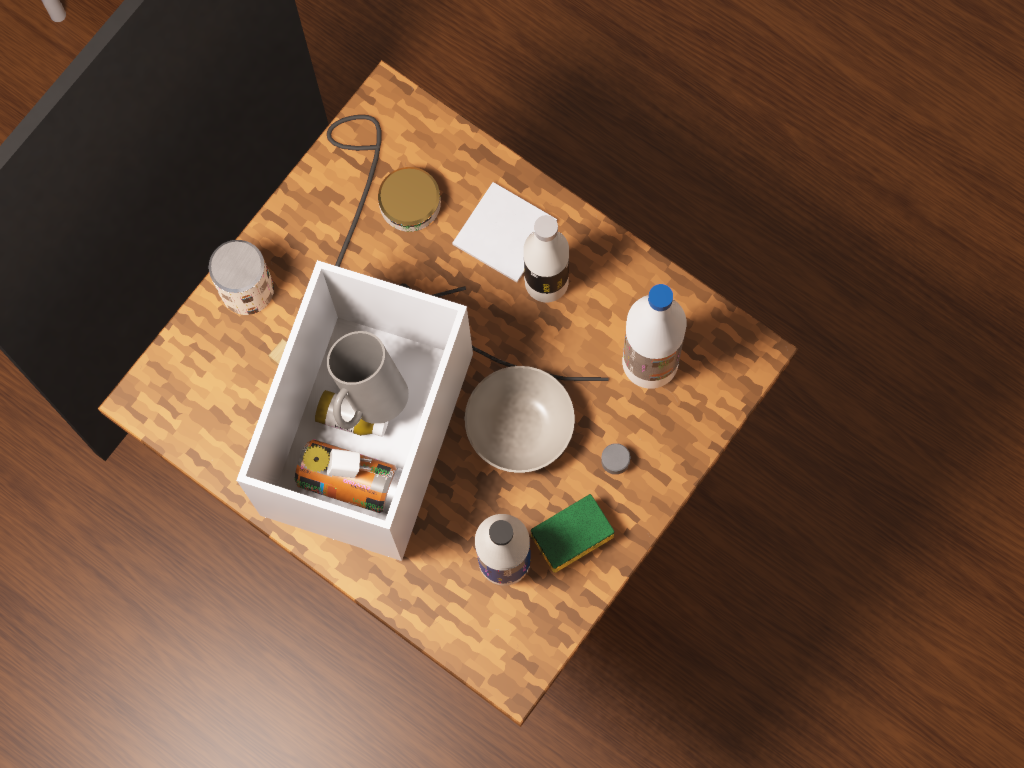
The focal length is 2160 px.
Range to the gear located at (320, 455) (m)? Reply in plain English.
Roughly 2.79m.
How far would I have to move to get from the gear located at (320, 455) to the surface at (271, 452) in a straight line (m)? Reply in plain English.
That's roughly 0.06m.
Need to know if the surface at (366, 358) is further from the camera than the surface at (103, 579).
no
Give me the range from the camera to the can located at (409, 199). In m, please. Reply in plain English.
Roughly 2.95m from the viewpoint.
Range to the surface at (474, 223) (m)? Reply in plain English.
I'd say 2.97m.
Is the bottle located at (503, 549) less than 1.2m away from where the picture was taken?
no
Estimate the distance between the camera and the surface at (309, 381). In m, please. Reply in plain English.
The surface at (309, 381) sits about 2.89m away.
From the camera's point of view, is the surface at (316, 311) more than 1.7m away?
yes
